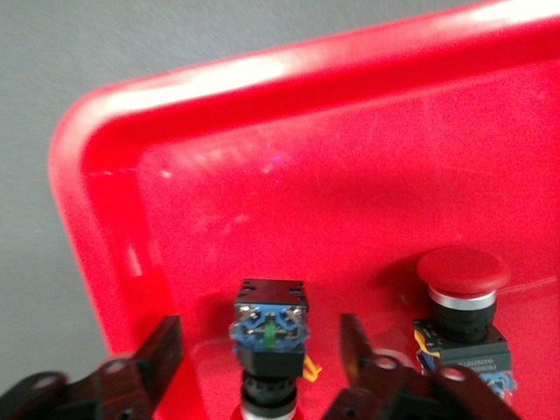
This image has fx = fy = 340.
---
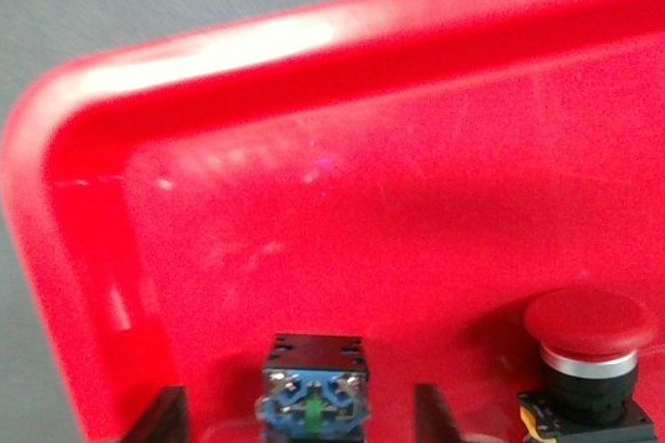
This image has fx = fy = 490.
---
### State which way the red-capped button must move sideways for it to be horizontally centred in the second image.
Left.

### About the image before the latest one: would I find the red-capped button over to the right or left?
Right.

